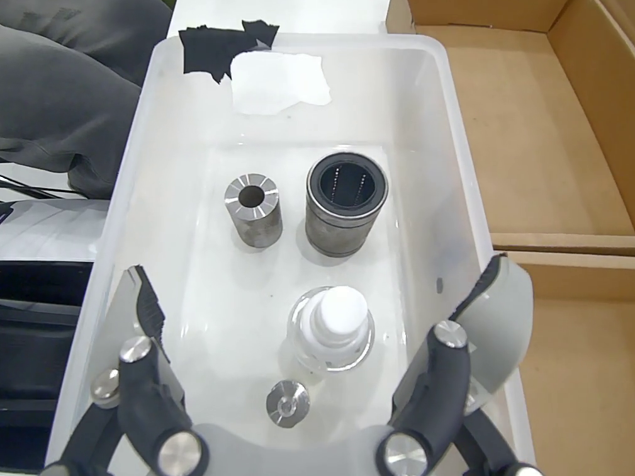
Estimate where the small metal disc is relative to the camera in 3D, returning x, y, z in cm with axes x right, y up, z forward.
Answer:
[-1.2, -8.4, 16.5]
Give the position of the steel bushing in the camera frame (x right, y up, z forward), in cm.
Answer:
[-3.9, 2.8, 20.8]
